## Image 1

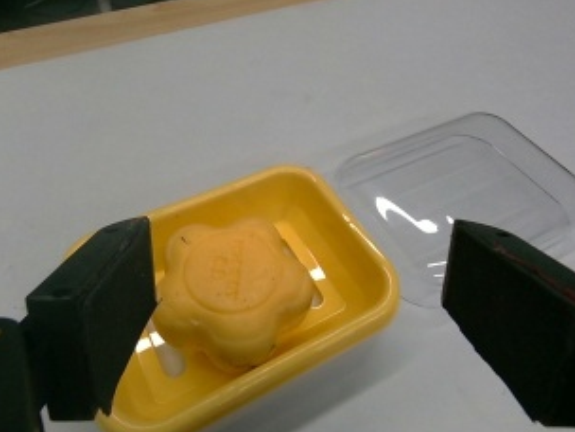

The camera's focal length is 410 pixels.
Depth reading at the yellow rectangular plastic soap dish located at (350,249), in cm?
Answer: Around 19 centimetres
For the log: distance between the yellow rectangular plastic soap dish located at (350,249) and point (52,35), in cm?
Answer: Around 32 centimetres
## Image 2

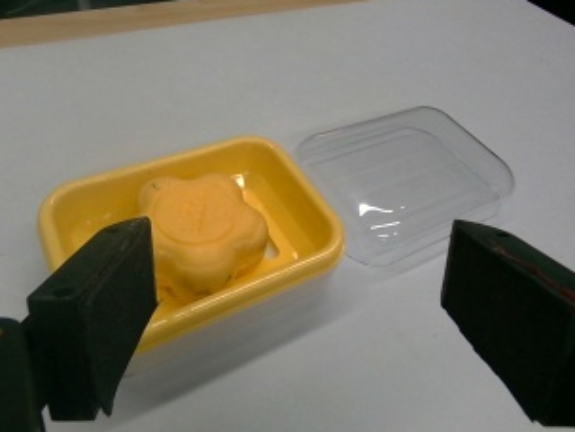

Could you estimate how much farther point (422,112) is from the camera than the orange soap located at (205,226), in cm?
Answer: Around 17 centimetres
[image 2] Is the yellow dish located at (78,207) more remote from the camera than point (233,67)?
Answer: No
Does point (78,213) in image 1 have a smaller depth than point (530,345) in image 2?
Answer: No
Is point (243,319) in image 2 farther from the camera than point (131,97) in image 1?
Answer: No
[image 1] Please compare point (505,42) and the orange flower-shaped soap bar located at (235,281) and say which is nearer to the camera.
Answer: The orange flower-shaped soap bar located at (235,281)
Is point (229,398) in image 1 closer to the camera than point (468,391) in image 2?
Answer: Yes
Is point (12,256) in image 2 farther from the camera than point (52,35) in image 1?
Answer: No
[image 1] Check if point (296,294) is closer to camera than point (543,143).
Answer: Yes
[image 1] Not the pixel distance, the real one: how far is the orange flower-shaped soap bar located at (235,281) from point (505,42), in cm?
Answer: Around 36 centimetres
